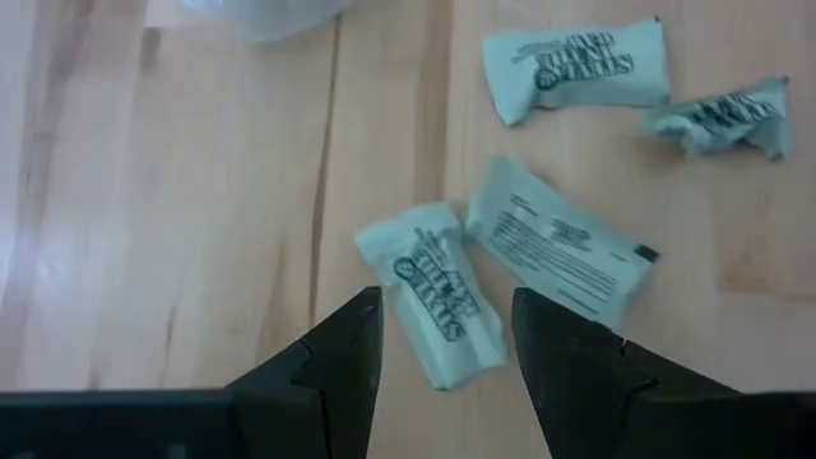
sideways and vertical correction to aim the gripper at the green-and-white packet @ (409, 246)?
You'd go 1.1 cm left and 0.4 cm up.
How much reach is still needed along the approach axis to get level with the green-and-white packet @ (409, 246)?
Estimated 3.3 cm.
